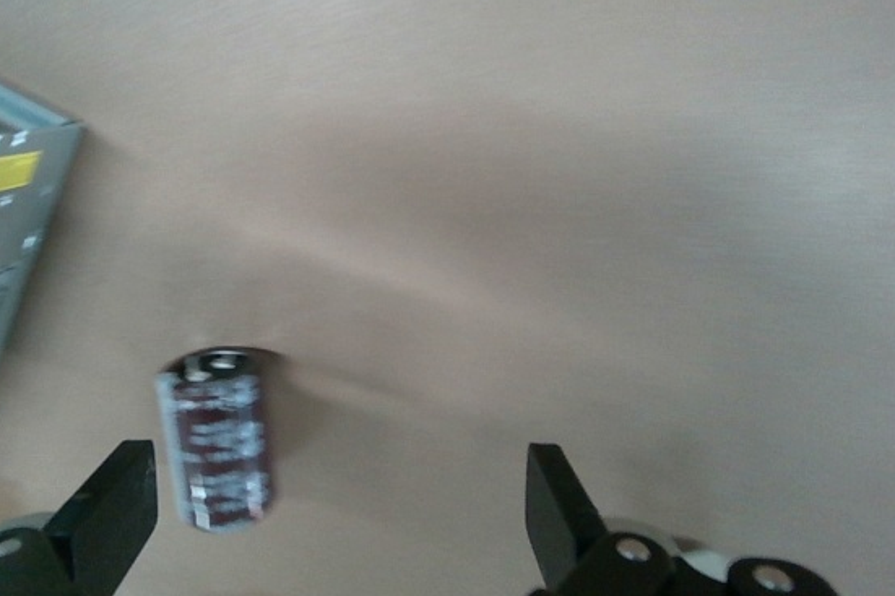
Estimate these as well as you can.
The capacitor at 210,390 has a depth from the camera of 7 inches.
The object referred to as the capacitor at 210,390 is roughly 2 inches long.
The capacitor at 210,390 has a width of 1 inch.
